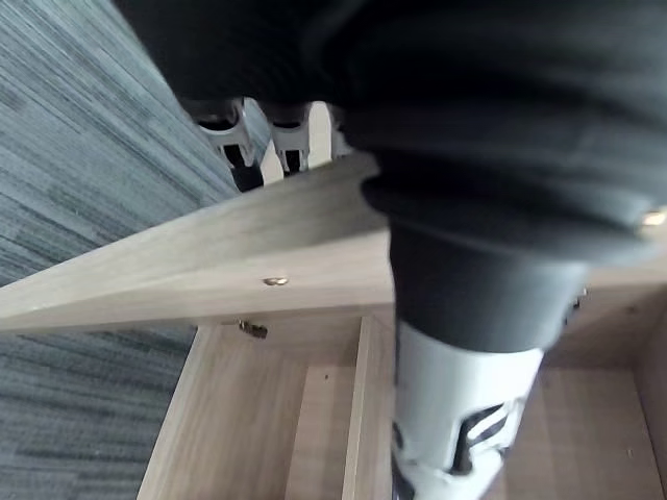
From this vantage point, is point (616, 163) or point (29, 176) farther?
point (29, 176)

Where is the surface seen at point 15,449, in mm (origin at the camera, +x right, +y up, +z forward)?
(-480, -282, 445)

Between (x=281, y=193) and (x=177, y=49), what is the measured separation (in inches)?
1.82

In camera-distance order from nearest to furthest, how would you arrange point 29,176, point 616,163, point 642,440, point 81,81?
1. point 616,163
2. point 642,440
3. point 29,176
4. point 81,81

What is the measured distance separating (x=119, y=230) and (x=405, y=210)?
724 mm

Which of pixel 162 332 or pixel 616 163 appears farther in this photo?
pixel 162 332

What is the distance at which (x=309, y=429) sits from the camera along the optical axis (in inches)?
27.87

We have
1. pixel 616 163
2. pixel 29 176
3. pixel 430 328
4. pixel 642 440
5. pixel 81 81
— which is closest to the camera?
pixel 616 163

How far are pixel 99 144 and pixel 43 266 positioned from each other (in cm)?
25.9

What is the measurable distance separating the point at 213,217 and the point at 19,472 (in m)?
0.629

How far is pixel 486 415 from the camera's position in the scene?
7.4 centimetres

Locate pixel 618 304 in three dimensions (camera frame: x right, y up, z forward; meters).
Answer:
(0.280, -0.047, 0.316)

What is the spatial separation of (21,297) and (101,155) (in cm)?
54.2

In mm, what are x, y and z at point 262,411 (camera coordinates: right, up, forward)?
(-183, -351, 714)

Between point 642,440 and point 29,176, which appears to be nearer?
point 642,440

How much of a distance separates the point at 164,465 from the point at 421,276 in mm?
713

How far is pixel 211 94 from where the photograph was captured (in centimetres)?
7.9

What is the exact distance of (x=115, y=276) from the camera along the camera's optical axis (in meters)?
0.149

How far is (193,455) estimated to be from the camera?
59.7cm

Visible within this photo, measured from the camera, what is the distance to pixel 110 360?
0.573 metres

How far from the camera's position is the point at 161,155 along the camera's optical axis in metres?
0.722

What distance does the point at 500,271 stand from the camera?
55mm

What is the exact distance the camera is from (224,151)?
5.58 inches
